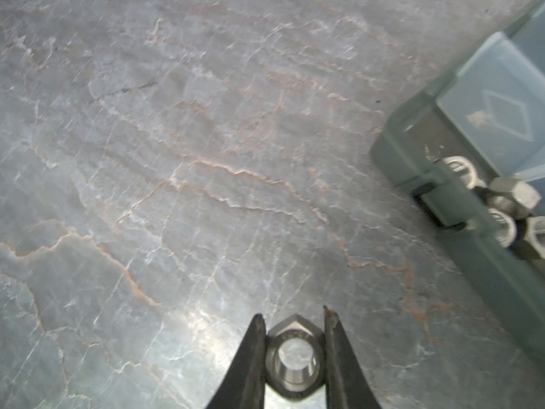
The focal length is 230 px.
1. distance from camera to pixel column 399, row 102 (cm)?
Around 16.1 centimetres.
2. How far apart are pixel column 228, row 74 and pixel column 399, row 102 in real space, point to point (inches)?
Around 5.2 inches.
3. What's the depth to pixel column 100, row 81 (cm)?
Around 19.0 centimetres.
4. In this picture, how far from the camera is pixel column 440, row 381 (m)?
Around 0.133 metres.
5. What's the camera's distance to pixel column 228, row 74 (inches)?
Around 7.1 inches.
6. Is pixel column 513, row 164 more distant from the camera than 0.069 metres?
Yes.
